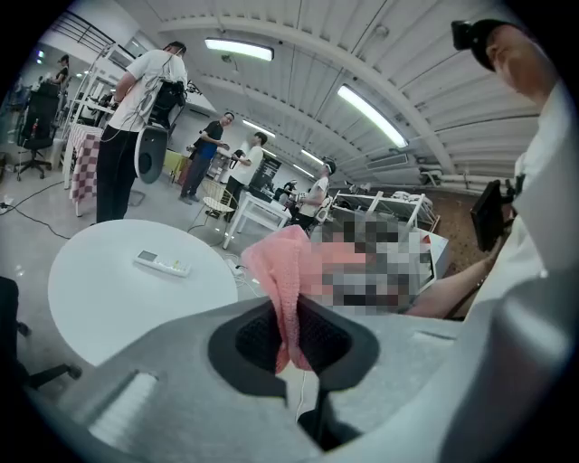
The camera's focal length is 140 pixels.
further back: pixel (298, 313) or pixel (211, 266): Pixel (211, 266)
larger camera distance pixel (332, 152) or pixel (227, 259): Pixel (332, 152)
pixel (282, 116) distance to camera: 3.32 m
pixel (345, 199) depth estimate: 4.12 m
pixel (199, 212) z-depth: 2.14 m
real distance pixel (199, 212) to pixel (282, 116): 3.49 m
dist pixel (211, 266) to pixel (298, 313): 0.41 m
